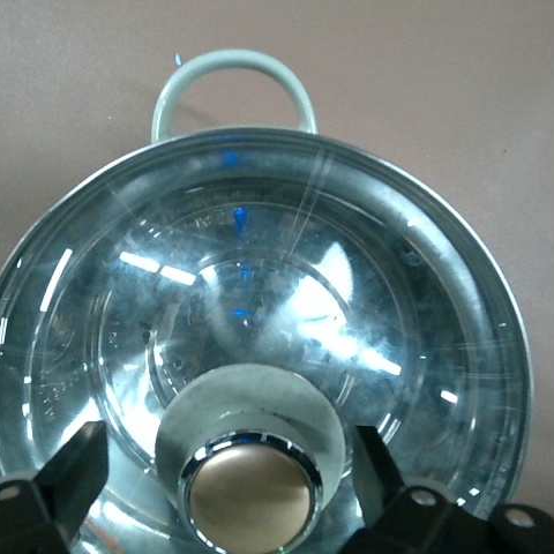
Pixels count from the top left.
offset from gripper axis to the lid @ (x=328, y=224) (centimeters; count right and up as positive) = [+4.5, +8.5]
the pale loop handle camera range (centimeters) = 18.6
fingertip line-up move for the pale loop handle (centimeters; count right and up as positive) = [-0.7, +15.2]
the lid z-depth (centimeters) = 22.4
